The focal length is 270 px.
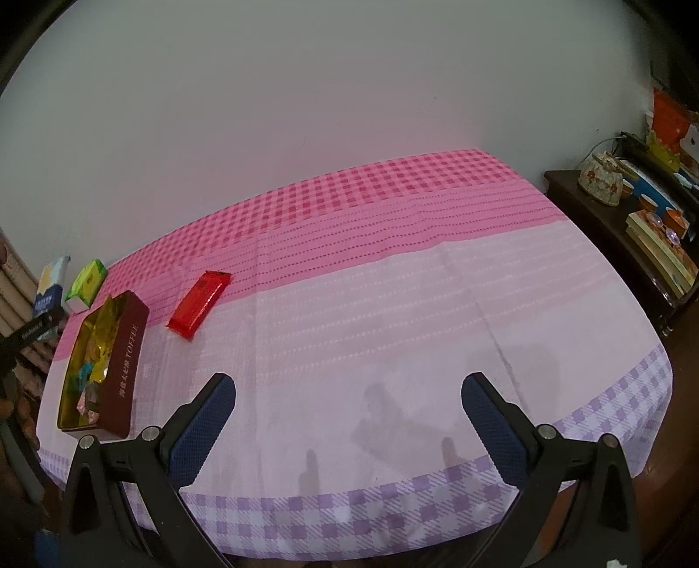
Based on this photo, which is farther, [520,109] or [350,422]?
[520,109]

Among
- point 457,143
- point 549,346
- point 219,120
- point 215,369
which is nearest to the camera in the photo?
point 549,346

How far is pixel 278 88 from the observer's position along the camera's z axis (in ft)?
1.22

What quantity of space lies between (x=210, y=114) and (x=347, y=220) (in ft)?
1.16

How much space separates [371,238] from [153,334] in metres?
0.36

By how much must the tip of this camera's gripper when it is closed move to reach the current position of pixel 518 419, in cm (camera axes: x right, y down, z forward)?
(5.4, 0.3, -6.2)

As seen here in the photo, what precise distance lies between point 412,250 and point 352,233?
0.09 meters

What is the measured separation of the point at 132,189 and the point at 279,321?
20.63 inches

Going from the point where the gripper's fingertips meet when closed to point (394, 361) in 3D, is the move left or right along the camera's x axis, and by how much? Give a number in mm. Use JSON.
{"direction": "right", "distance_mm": 41}

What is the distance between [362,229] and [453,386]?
24.7cm

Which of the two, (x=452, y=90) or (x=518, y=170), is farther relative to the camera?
(x=518, y=170)

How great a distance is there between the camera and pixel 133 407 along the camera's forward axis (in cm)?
25.2

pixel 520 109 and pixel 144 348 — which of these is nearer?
pixel 144 348

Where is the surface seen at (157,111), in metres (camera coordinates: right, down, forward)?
(-0.376, -0.367, 0.333)

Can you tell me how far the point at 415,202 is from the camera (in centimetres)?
39.4

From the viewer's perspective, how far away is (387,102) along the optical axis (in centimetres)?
42.1

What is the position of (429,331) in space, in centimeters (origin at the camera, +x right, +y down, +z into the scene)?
(7.9, 3.4, 25.1)

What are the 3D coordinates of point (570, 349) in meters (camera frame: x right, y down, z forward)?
(0.222, 0.053, 0.197)

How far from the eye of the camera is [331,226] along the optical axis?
1.286 feet

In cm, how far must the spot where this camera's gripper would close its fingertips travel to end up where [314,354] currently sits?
13.8

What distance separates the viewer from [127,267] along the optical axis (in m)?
0.50

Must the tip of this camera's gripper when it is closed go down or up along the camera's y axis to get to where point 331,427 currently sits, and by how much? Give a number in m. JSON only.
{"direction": "down", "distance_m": 0.075}

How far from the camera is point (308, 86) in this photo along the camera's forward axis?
0.38 meters

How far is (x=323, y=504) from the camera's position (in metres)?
0.17

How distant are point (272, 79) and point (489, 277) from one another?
485 mm

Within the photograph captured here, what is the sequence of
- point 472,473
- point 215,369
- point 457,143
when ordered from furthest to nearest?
point 457,143
point 215,369
point 472,473

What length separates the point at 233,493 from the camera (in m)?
0.18
